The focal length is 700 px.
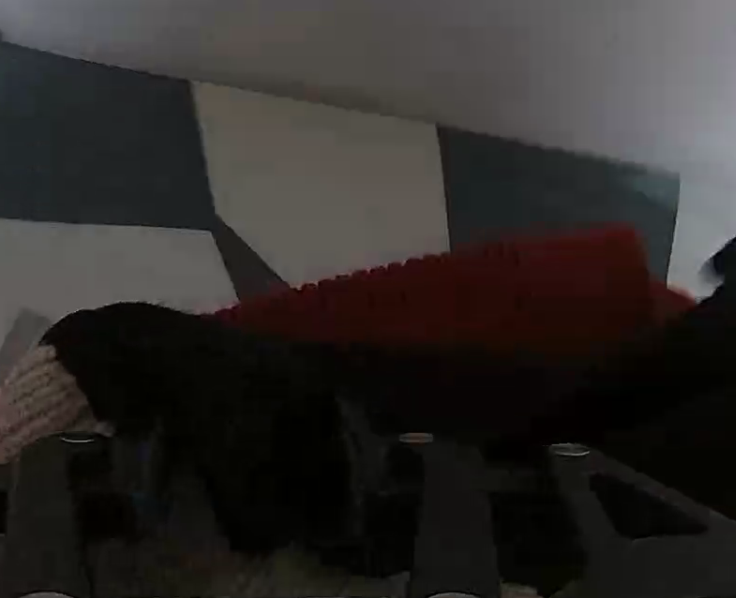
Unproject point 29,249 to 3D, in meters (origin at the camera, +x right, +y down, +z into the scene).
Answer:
(-0.108, -0.015, 0.206)

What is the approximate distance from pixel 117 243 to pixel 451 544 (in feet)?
0.561

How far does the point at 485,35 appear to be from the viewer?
22.9cm

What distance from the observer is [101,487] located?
9.1 cm

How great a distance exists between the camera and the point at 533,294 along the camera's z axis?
0.684 feet

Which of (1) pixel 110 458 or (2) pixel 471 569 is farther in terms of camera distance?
(1) pixel 110 458

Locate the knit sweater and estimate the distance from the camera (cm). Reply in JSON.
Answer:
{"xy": [480, 277], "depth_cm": 20.6}

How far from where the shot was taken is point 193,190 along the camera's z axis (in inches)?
9.05

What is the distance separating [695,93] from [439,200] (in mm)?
112

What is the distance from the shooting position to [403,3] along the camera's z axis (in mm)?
219

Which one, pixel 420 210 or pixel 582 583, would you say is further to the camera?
pixel 420 210

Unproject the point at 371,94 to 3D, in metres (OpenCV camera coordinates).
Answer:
(0.003, -0.076, 0.255)

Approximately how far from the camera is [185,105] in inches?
9.56

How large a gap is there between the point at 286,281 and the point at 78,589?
0.164m

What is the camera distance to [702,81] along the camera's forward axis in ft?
0.783

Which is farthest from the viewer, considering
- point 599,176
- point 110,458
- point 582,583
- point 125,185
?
point 599,176

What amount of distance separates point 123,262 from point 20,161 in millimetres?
54

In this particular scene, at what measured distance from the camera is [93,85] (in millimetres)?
234
